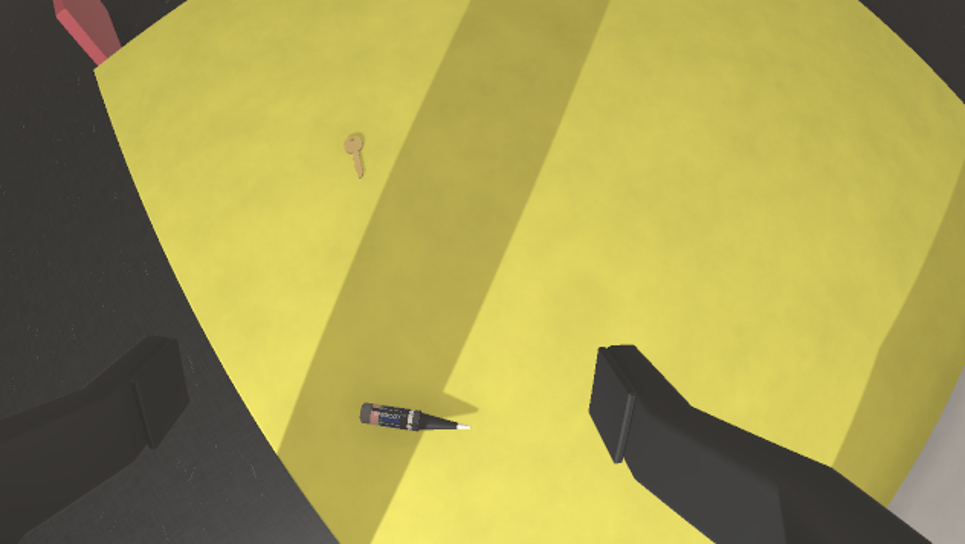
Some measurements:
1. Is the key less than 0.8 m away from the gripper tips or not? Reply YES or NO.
YES
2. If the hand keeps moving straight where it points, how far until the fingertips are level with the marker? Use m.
0.234 m
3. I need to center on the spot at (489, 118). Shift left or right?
right
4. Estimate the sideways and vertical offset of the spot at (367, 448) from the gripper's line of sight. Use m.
left 0.039 m; down 0.207 m
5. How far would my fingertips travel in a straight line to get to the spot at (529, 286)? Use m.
0.330 m
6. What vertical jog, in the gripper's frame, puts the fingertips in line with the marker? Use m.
down 0.174 m
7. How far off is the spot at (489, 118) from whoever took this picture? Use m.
0.507 m
